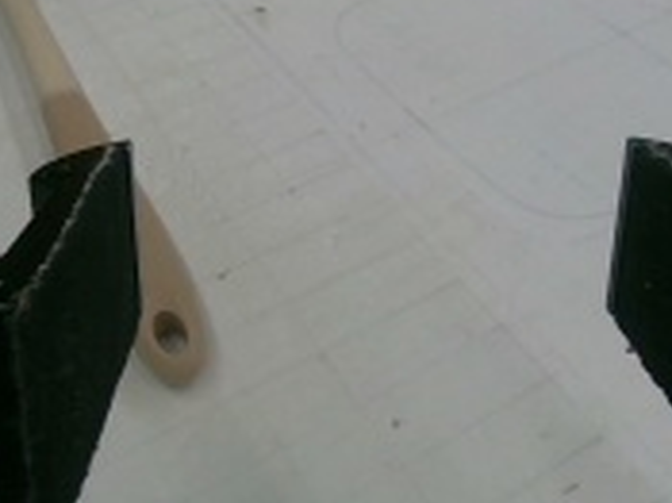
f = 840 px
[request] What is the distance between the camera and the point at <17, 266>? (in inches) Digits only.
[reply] 2.9
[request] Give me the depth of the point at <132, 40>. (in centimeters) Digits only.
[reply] 33.0
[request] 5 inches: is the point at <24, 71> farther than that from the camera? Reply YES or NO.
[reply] YES
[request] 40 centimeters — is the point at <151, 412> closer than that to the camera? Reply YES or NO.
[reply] YES
